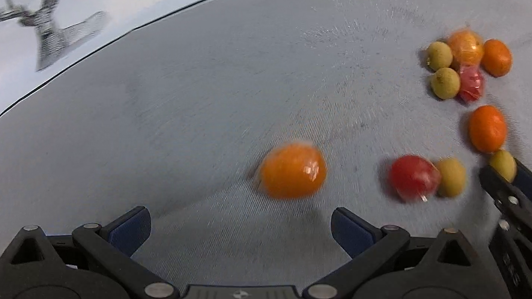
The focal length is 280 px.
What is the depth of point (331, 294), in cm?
5.9
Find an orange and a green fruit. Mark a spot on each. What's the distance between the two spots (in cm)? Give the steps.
Orange: at (293, 170), depth ≈ 16.0 cm
Green fruit: at (444, 81), depth ≈ 17.5 cm
Gap across the image ≈ 14.7 cm
Depth gap = 17.5 − 16.0 = 1.5 cm
Distance = √(gap across the image² + depth gap²) = √(14.7² + 1.5²) = 14.8 cm
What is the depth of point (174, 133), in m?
0.211
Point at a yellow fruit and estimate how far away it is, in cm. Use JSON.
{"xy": [451, 168], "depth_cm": 14.8}
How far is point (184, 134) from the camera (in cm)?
20.9
